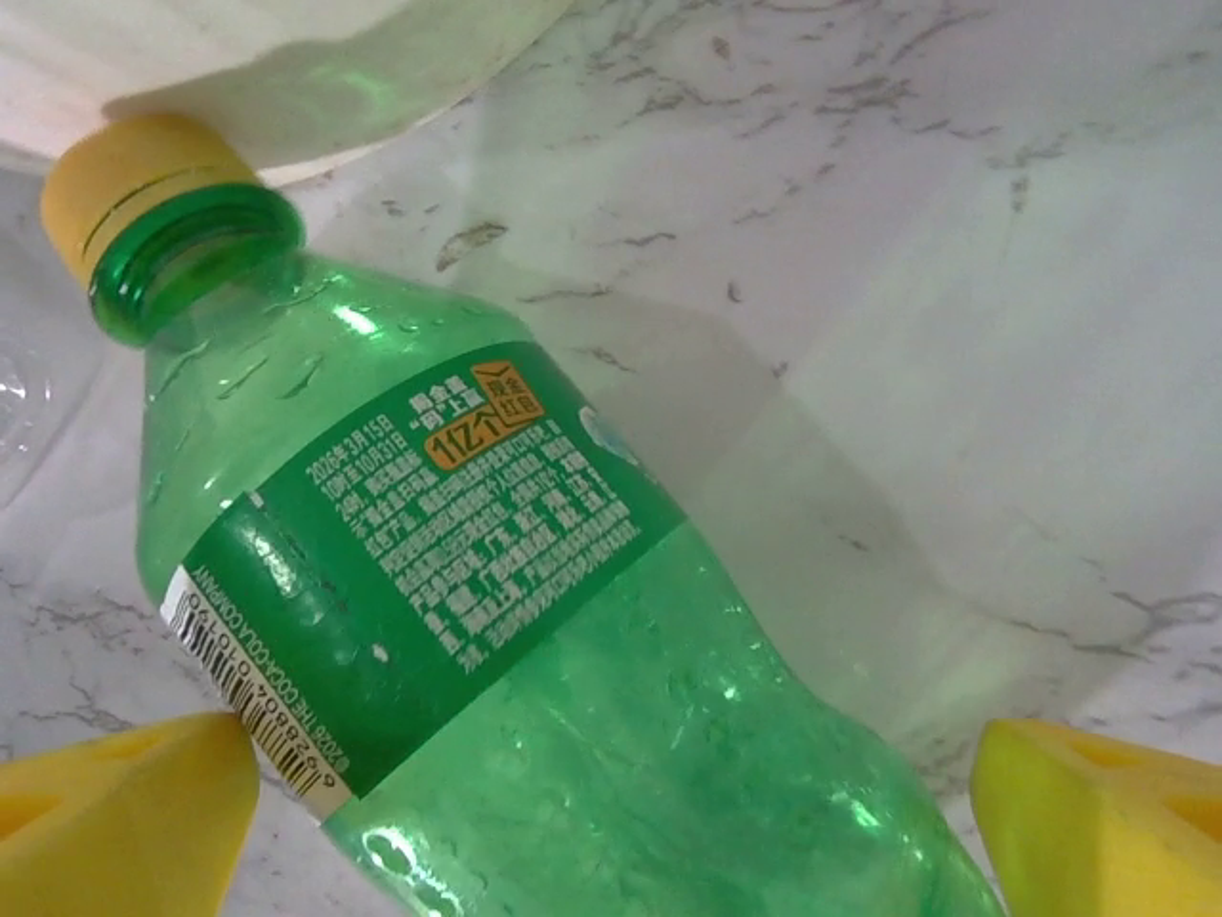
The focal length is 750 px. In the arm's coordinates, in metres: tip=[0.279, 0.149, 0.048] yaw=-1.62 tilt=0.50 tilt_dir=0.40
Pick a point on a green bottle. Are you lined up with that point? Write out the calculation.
Green bottle: at (478, 631)
Spot straight below the gripper: (615, 755)
Gap right in the image ≈ -0.011 m
Gap up in the image ≈ 0.018 m
Image right, in the arm's axes = (cos(yaw), sin(yaw)) = (cos(-1.62), sin(-1.62)) = (-0.049, -0.999)
Image up, in the arm's axes = (-sin(yaw), cos(yaw)) = (0.999, -0.049)
Move = gap right · image right + gap up · image up = -0.011 · (-0.049, -0.999) + 0.018 · (0.999, -0.049) = (0.019, 0.010) m
Goal = tip + move = (0.279, 0.149) + (0.019, 0.010) = (0.298, 0.159) m
Length of the move = √(0.019² + 0.010²) = 0.021 m
Lined up (within 0.02 m)? 0.021 ≥ 0.02, so no
